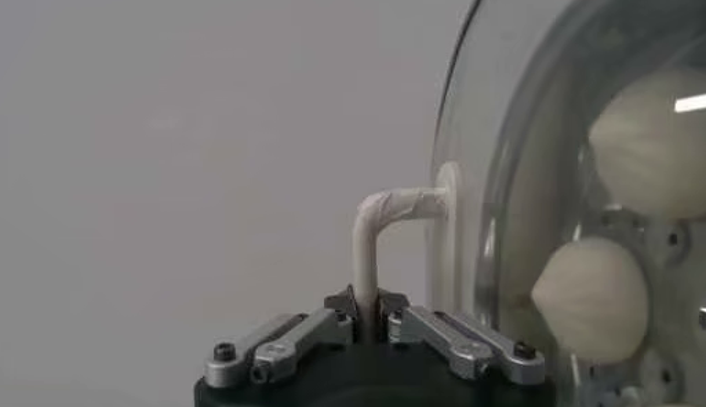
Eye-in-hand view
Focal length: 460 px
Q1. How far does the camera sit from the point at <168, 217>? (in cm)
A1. That's 49.9 cm.

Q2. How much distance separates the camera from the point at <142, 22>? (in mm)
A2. About 518 mm.

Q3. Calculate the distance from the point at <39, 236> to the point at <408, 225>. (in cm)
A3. Just about 41.1 cm.

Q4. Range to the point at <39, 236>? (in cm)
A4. Looks like 48.4 cm.

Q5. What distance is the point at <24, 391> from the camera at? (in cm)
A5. Its depth is about 46.7 cm.

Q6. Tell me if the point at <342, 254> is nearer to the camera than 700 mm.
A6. Yes

